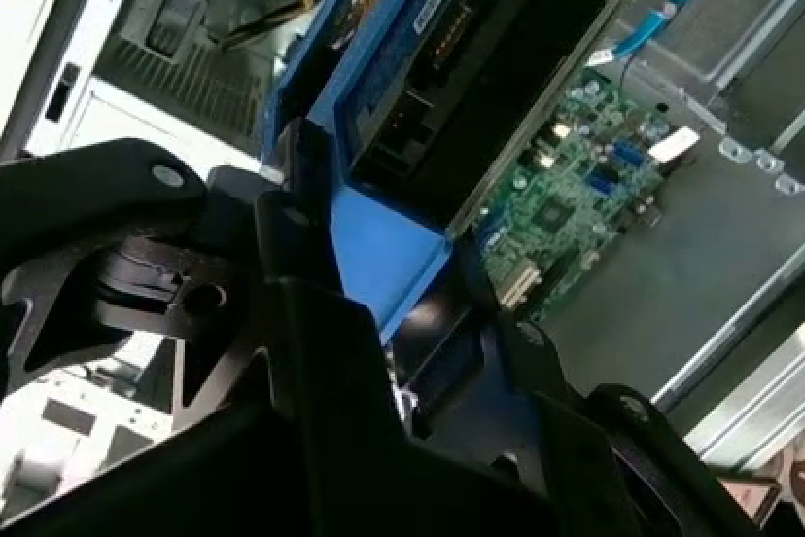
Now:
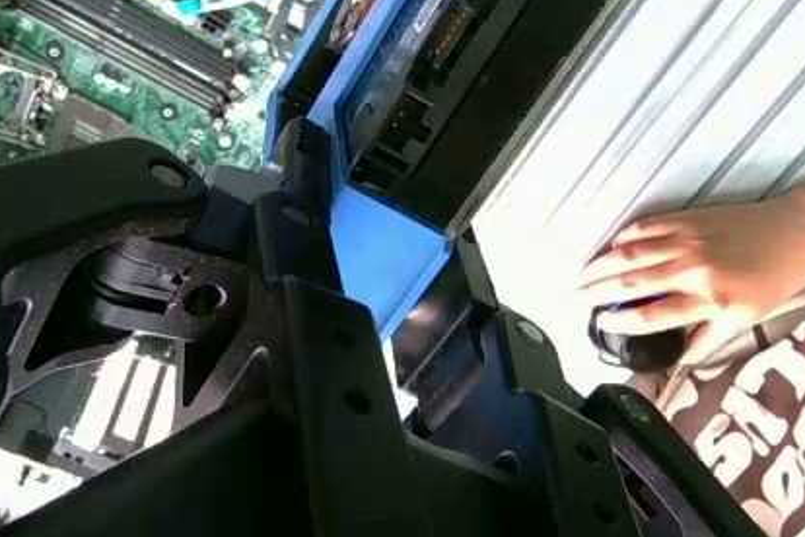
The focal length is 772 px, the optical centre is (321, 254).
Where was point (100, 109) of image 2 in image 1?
hidden
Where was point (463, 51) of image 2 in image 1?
moved
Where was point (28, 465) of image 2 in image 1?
hidden
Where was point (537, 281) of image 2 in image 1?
hidden
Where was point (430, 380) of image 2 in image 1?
moved
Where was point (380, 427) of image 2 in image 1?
on the gripper
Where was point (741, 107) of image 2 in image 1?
out of view
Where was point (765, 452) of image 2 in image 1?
out of view
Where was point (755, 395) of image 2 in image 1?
out of view
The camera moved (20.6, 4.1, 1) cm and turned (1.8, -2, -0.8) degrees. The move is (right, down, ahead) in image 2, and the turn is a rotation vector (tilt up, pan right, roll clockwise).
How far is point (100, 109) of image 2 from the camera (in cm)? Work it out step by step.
In image 1: hidden, so can't triangulate
Depth ≈ 47.2 cm
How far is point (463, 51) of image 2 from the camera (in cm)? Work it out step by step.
In image 1: it moved, so can't triangulate
Depth ≈ 13.1 cm
